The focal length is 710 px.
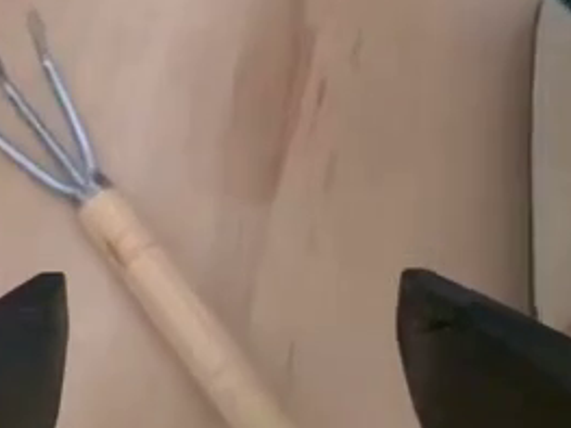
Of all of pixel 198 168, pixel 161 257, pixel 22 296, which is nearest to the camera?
pixel 22 296

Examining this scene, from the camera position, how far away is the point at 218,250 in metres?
0.229

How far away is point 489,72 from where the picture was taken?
10.37 inches

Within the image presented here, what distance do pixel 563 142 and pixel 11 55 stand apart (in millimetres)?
186

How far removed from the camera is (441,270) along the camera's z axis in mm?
238

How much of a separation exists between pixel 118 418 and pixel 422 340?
0.440 ft

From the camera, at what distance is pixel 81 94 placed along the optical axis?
0.785 feet

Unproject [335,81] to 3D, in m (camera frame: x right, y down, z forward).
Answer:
(0.017, -0.047, 0.255)

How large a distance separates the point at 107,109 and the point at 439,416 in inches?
6.88

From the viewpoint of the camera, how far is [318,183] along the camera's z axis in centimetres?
24.1

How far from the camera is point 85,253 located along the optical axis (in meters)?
0.222

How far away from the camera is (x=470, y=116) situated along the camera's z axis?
0.257 m

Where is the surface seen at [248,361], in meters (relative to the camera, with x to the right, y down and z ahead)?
(-0.011, 0.042, 0.206)

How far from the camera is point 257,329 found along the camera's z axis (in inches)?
8.77

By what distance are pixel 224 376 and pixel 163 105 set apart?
0.319 ft

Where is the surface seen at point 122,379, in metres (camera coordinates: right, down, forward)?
(-0.050, 0.050, 0.212)

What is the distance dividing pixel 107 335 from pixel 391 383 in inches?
3.48

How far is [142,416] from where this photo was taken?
0.210 meters

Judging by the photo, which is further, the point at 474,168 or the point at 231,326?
the point at 474,168

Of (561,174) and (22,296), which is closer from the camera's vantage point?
(22,296)

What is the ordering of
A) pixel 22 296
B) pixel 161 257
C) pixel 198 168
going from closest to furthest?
pixel 22 296
pixel 161 257
pixel 198 168

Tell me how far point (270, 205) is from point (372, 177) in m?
0.036

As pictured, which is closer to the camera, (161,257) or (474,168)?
(161,257)
